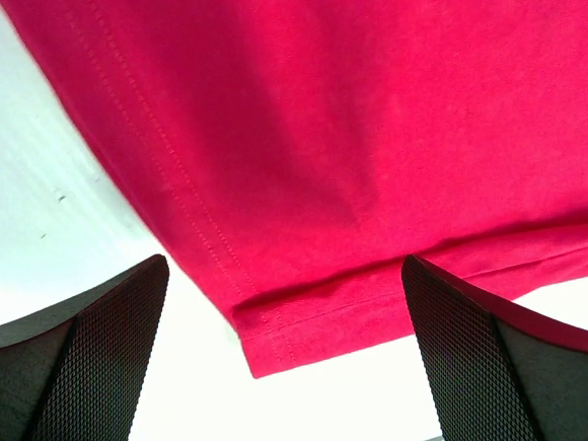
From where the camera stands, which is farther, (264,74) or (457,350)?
(264,74)

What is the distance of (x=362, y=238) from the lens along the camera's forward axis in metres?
0.173

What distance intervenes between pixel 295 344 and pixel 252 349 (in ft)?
0.070

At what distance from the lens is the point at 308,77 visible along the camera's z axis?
0.130m

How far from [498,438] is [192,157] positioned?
119 millimetres

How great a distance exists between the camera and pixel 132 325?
115 millimetres

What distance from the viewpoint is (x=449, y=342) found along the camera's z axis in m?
0.108

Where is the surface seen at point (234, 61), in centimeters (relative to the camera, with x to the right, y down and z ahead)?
(-1.9, -5.0, 12.5)

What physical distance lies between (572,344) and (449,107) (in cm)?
9.8

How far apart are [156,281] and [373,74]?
101 mm

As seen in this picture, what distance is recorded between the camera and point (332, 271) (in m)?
0.182

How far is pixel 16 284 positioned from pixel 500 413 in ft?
0.596

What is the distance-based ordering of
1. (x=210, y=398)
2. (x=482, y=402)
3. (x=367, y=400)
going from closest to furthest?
(x=482, y=402) → (x=210, y=398) → (x=367, y=400)

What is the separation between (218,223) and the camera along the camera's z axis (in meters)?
0.158

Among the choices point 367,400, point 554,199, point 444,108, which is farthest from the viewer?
point 367,400

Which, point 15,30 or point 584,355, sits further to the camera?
point 15,30

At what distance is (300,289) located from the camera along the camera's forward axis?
18.7 cm

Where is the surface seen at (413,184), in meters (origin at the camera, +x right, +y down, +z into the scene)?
(0.048, -0.015, 0.159)

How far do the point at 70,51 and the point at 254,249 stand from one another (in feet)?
0.313

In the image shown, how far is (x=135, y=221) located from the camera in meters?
0.157

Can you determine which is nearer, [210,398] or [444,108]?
[444,108]

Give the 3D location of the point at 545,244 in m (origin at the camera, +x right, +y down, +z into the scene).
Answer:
(0.118, 0.011, 0.186)

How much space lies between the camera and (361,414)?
0.269m
